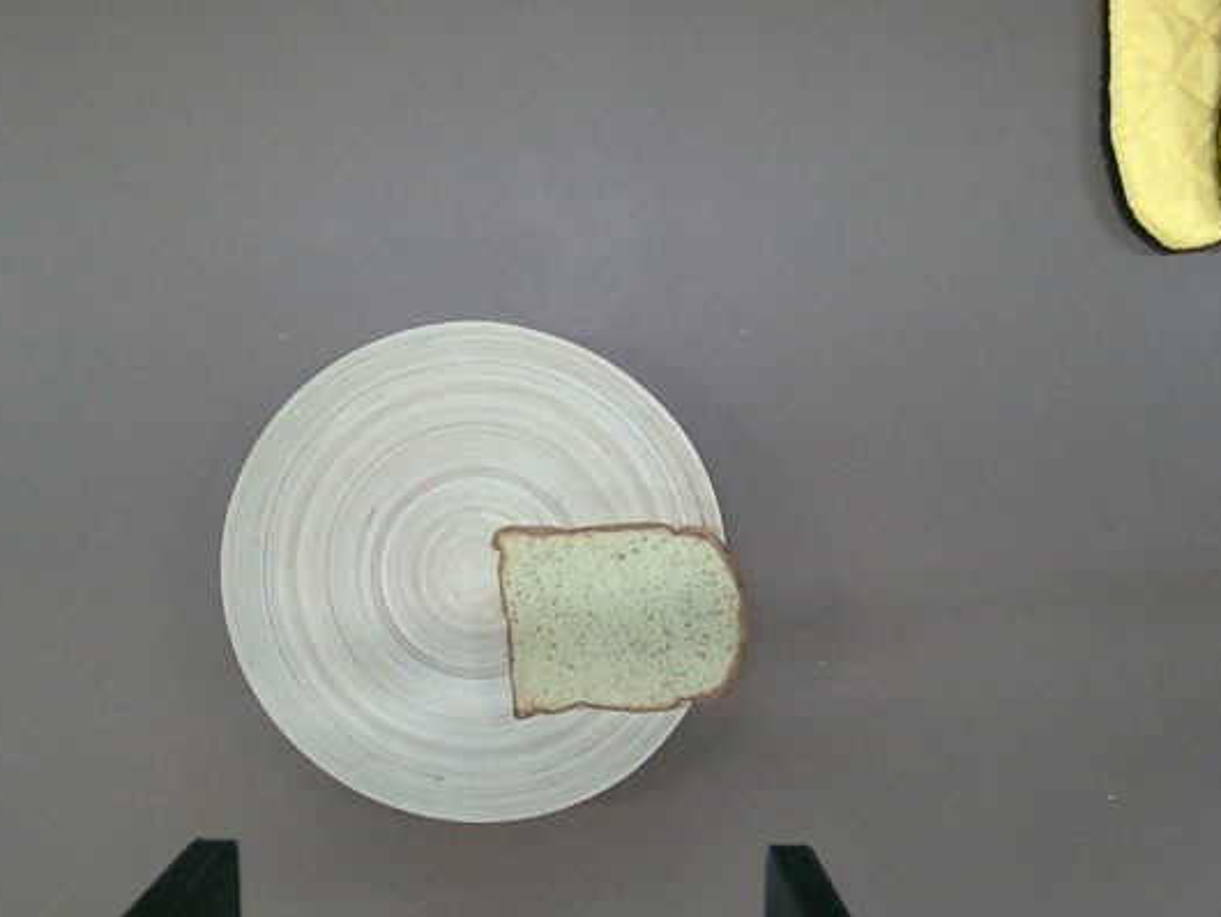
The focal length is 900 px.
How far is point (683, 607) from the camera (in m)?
0.511
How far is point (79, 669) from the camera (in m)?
0.574
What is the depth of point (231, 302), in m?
0.545
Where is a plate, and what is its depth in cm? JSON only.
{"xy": [454, 432], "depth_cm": 53.7}
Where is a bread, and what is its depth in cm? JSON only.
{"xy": [625, 616], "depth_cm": 52.1}
